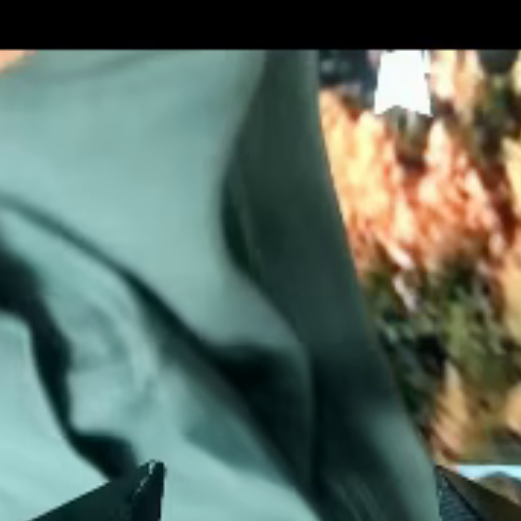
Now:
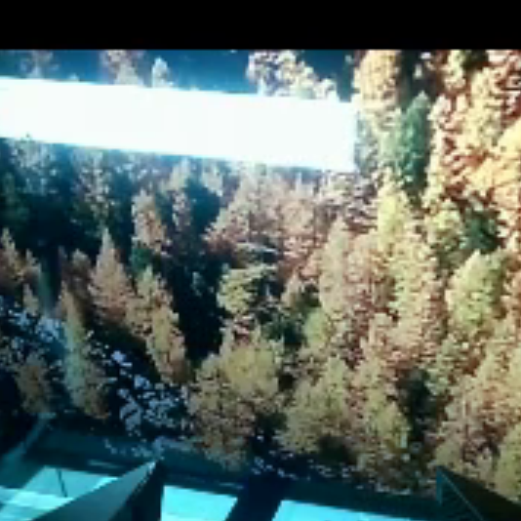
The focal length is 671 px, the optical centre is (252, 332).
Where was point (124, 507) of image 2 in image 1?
on the gripper
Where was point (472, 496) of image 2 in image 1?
on the gripper
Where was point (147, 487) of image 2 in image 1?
on the gripper
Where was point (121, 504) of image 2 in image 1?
on the gripper
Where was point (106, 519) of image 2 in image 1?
on the gripper
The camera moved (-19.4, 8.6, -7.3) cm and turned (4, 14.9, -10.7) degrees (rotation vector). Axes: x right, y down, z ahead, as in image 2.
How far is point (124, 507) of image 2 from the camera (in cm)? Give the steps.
In image 1: it moves with the camera, so can't triangulate
Depth by eye: about 16.1 cm
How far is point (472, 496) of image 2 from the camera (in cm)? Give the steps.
In image 1: it moves with the camera, so can't triangulate
Depth by eye: about 16.5 cm
